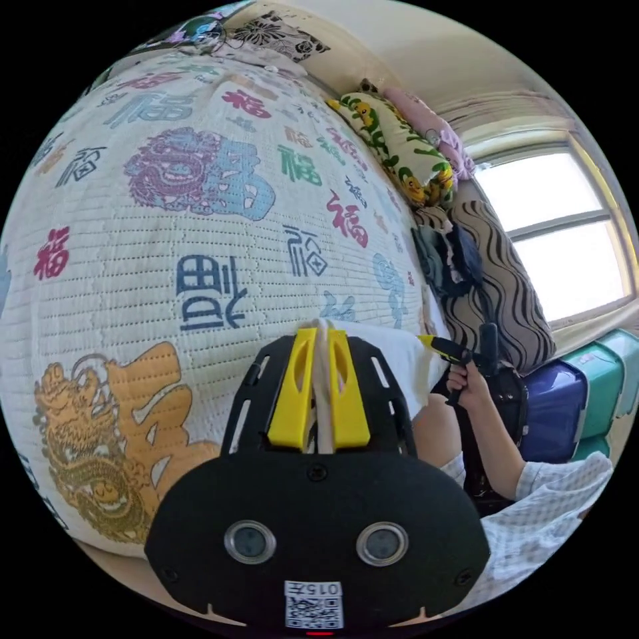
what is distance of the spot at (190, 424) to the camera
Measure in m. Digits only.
0.138

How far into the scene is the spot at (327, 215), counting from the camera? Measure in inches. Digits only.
13.6

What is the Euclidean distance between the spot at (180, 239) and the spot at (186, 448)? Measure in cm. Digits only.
21.5

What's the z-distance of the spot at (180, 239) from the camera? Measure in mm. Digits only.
155

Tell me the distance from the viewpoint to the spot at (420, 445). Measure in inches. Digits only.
17.2

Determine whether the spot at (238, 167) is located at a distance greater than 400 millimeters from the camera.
no

